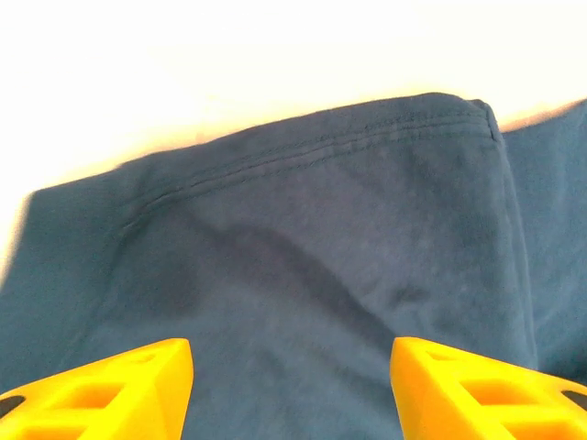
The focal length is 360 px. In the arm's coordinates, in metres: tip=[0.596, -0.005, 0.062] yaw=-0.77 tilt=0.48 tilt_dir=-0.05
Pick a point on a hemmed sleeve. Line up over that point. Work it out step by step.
Hemmed sleeve: at (321, 248)
Going straight down, the gripper lands at: (253, 309)
Error right in the picture: about 0.025 m
Error up in the picture: about 0.020 m
Picture right, in the arm's axes = (cos(yaw), sin(yaw)) = (cos(-0.77), sin(-0.77)) = (0.718, -0.696)
Picture up, in the arm's axes = (-sin(yaw), cos(yaw)) = (0.696, 0.718)
Move = error right * picture right + error up * picture up = 0.025 * (0.718, -0.696) + 0.020 * (0.696, 0.718) = (0.032, -0.003) m
Goal = tip + move = (0.596, -0.005) + (0.032, -0.003) = (0.628, -0.008) m
Distance to move = sqrt(0.032^2 + (-0.003)^2) = 0.032 m
Lined up already (within 0.02 m)? 0.032 >= 0.02, so no
